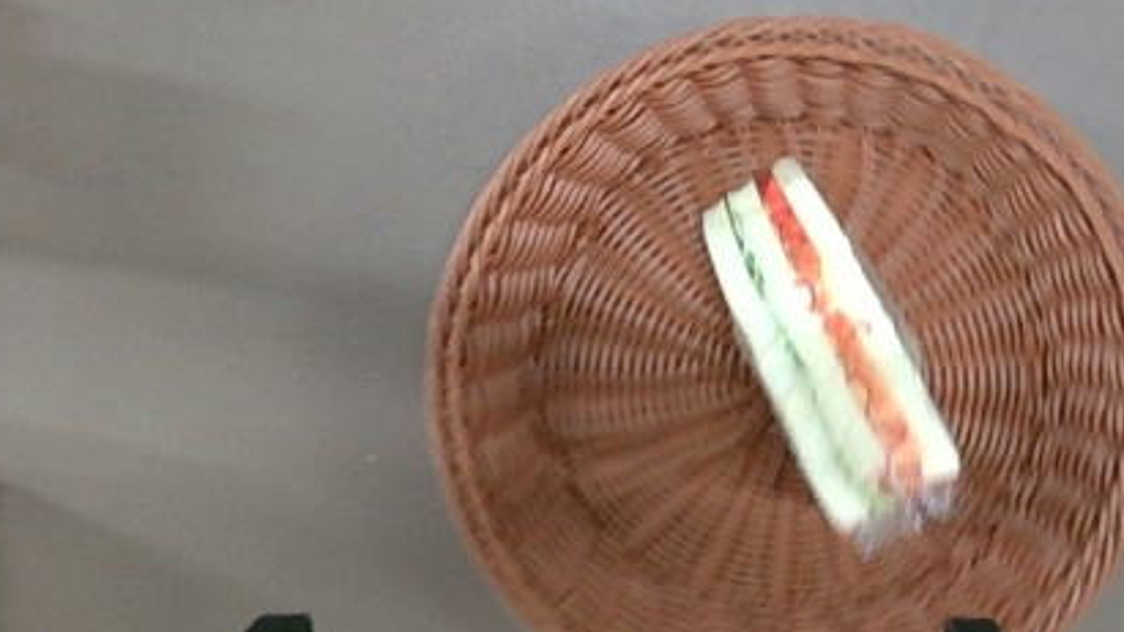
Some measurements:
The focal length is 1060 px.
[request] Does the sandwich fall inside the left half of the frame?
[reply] no
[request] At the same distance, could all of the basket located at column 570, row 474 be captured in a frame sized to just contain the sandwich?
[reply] no
